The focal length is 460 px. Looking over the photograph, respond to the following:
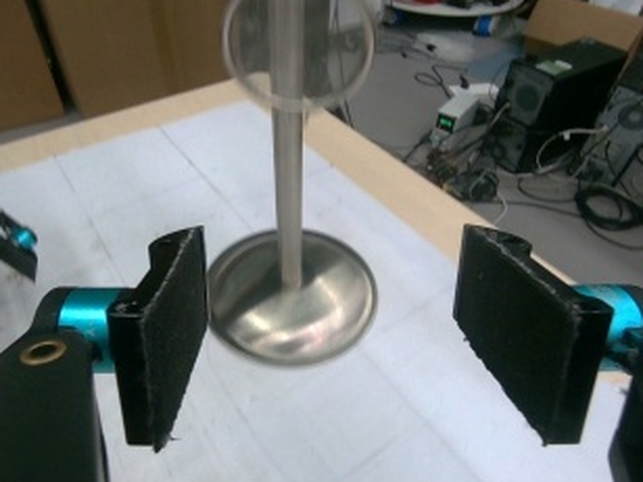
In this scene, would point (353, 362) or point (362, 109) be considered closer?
point (353, 362)

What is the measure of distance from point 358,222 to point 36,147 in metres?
0.425

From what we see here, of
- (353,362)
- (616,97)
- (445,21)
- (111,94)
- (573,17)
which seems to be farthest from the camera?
(445,21)

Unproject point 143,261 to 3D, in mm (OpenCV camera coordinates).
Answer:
(-162, 19, 399)

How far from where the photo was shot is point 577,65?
1.423 metres

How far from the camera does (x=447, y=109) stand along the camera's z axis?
1616 millimetres

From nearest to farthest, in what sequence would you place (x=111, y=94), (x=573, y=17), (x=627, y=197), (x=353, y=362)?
1. (x=353, y=362)
2. (x=627, y=197)
3. (x=111, y=94)
4. (x=573, y=17)

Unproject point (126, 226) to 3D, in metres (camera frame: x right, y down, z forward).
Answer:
(-0.191, -0.014, 0.430)

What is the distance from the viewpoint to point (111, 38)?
5.436 ft

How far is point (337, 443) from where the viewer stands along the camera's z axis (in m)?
0.296

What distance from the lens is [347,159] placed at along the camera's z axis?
1.834 ft

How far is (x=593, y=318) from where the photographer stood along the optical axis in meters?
0.069

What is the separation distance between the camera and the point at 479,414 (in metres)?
0.317

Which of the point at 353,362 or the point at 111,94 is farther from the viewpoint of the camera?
the point at 111,94

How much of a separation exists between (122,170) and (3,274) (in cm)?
17.0

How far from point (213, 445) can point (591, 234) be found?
1420 mm

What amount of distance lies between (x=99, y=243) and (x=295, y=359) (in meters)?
0.222

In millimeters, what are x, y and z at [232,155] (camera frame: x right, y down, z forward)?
(-104, -100, 524)

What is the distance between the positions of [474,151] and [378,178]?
1.217m

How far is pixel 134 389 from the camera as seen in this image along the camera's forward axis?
2.68 inches

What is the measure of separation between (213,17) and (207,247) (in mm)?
1759

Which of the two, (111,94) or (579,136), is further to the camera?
(111,94)

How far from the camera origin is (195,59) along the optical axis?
75.56 inches
